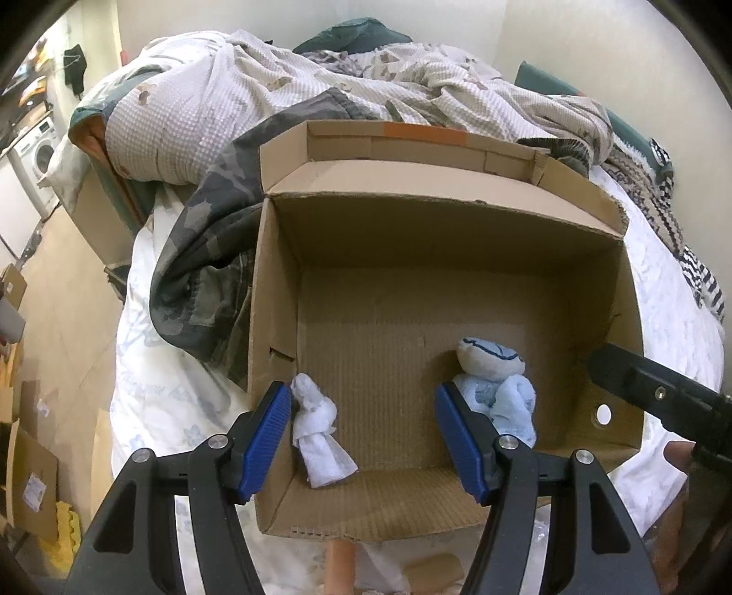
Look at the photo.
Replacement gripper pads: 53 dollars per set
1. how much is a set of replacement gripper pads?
A set costs 53 dollars.
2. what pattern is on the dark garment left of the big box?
It has a camouflage pattern.
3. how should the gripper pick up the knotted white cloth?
Pinch it gently around the knot.
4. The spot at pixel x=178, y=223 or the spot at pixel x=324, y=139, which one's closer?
The spot at pixel x=178, y=223.
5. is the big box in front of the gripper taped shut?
No, its top is open and you can see inside.
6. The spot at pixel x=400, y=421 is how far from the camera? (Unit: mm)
Approximately 212 millimeters.
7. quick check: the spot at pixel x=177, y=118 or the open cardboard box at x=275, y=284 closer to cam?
The open cardboard box at x=275, y=284.
